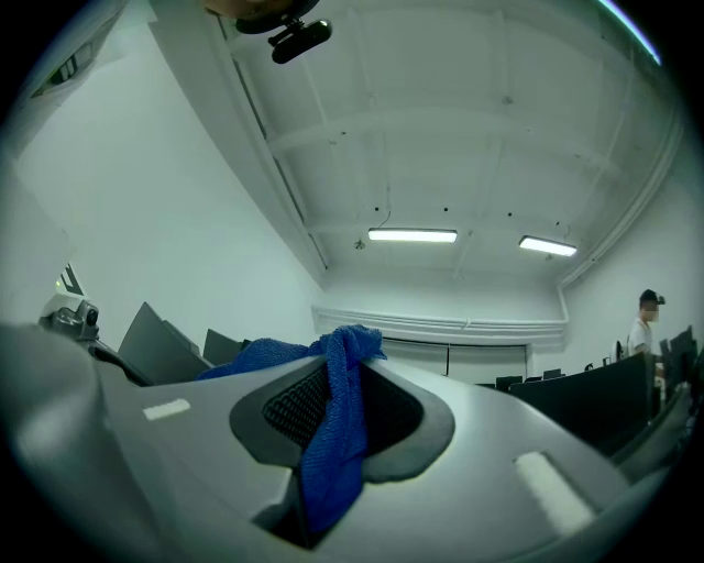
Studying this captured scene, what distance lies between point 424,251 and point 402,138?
1959mm

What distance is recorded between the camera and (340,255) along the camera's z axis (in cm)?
371.8

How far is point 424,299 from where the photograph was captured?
2970mm

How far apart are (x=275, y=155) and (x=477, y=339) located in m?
4.433

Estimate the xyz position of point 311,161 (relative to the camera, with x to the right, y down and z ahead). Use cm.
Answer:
(-57.9, -169.8, 213.2)

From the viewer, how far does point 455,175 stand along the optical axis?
5.942ft

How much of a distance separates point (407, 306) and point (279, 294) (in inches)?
87.27

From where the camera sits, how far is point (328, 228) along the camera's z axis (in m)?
2.897

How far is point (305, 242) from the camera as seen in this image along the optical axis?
10.522 ft

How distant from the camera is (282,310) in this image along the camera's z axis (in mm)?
2281

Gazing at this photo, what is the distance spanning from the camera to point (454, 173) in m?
1.793

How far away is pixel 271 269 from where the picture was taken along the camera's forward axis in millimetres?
2081

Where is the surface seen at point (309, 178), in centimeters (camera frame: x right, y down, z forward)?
(-66.4, -156.2, 239.7)

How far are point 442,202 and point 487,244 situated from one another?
1168 millimetres

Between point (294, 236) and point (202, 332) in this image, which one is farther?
point (294, 236)

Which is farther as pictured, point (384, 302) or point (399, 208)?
point (384, 302)

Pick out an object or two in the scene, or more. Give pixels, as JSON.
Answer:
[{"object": "cloth", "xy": [336, 433]}]

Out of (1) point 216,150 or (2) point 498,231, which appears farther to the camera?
(2) point 498,231
